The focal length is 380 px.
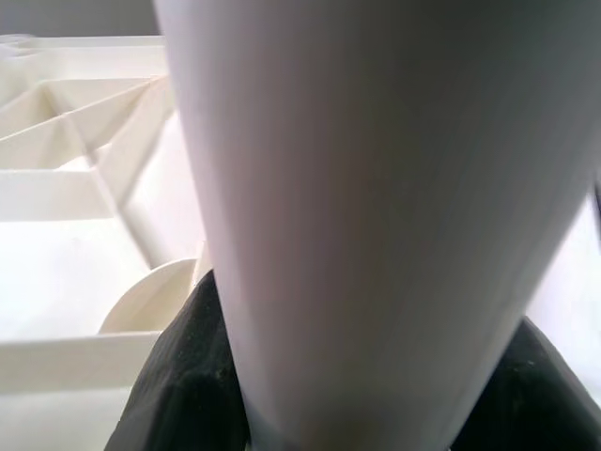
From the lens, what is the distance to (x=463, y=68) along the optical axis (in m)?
0.042

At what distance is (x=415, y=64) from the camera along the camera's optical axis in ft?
0.136

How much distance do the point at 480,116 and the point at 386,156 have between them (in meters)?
0.012

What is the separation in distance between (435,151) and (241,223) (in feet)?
0.092

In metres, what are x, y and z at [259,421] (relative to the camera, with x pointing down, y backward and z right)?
(0.033, -0.061, -0.007)

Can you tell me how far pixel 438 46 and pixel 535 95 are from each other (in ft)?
0.046

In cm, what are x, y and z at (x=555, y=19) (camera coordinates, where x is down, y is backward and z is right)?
(-2.2, -4.1, 2.8)

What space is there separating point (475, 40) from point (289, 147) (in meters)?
0.024

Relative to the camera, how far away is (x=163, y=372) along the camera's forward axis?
5.7 centimetres

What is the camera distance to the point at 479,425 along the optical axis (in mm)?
61

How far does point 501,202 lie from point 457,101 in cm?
1.6

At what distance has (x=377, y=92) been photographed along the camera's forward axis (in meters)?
0.043

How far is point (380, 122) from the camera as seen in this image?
44 mm

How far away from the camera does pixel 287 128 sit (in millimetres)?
47

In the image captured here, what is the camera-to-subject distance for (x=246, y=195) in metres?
0.053

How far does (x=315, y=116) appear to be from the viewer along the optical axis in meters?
0.045

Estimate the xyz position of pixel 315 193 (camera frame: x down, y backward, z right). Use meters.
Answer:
(-0.003, -0.049, 0.002)
